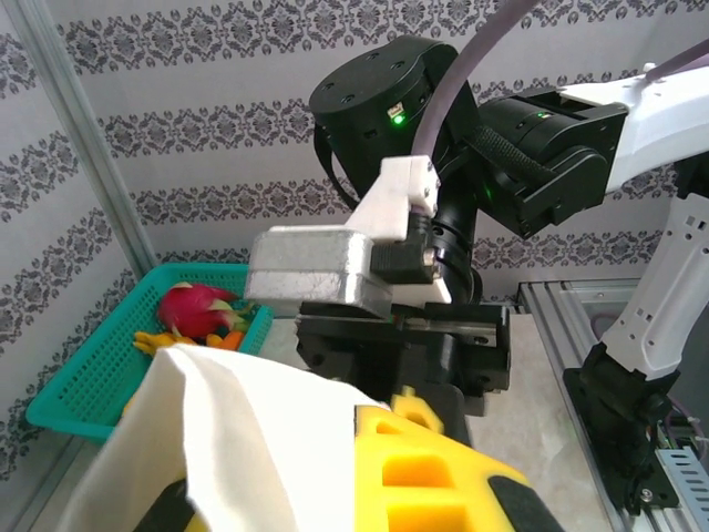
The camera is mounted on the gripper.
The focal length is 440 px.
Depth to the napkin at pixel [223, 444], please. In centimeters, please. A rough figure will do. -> 6 centimeters
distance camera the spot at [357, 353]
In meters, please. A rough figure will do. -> 0.19 meters
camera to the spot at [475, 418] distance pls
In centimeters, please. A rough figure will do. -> 61 centimeters
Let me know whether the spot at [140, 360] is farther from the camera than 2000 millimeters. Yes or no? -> no
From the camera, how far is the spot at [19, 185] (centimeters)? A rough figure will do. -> 60 centimeters
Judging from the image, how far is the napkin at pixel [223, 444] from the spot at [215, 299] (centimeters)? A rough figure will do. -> 71 centimeters
